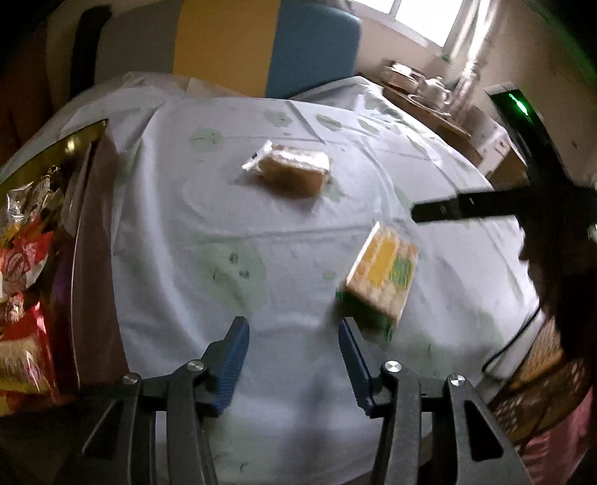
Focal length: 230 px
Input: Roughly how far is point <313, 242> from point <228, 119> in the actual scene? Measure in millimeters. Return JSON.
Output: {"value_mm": 237}
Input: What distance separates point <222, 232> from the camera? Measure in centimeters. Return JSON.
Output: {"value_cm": 16.6}
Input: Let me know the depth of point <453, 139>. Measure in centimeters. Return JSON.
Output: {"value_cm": 86.5}
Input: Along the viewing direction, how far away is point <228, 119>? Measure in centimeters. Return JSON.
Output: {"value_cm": 27.6}
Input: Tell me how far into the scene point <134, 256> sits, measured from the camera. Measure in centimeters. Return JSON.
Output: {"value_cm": 13.5}
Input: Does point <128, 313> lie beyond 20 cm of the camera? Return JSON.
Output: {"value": false}
